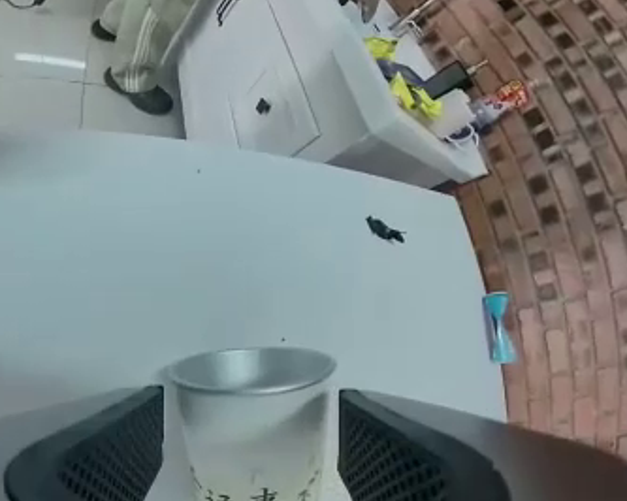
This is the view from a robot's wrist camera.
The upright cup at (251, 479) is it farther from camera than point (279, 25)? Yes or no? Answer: No.
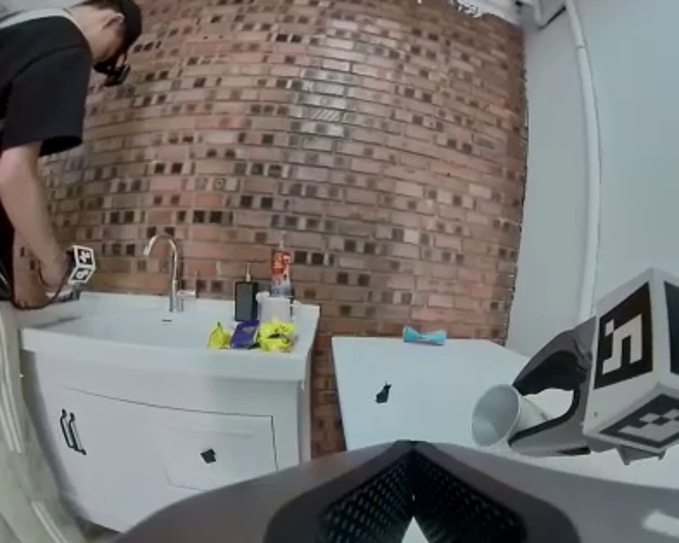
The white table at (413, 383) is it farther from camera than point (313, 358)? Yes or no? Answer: No.
